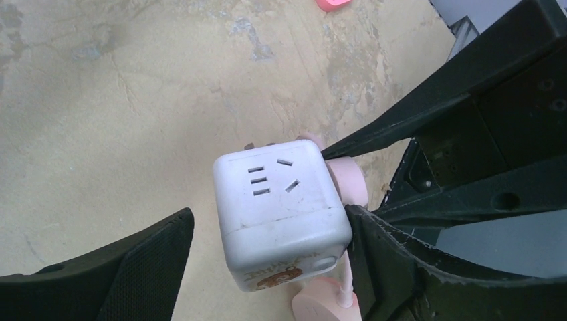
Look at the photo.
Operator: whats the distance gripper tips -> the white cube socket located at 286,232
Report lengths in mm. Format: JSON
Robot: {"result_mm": 30}
